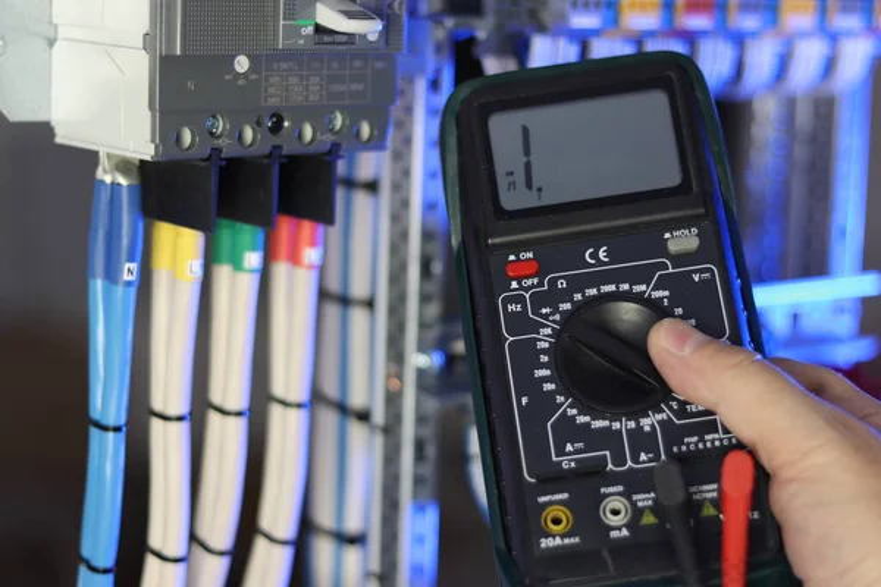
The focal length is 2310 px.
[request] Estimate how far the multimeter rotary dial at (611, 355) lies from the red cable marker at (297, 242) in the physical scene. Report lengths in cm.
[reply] approximately 18 cm
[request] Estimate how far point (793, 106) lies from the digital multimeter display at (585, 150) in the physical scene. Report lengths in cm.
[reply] approximately 33 cm
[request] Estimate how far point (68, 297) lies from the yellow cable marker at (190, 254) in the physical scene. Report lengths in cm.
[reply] approximately 9 cm
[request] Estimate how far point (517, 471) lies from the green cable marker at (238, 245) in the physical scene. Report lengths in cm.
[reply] approximately 17 cm
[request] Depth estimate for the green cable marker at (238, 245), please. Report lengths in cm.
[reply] approximately 89 cm
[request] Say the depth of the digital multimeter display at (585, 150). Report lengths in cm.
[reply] approximately 81 cm
